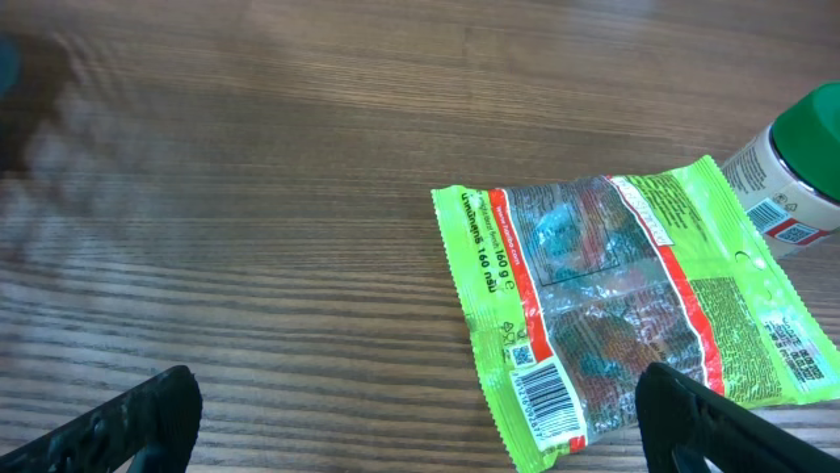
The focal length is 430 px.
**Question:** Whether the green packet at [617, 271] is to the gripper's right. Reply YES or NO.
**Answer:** YES

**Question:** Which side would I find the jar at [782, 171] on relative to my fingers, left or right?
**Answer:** right

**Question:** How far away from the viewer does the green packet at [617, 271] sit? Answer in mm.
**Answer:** 212

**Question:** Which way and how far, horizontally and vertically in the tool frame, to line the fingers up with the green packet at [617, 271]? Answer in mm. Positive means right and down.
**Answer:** 98, 36

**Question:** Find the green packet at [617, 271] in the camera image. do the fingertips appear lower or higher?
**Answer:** lower

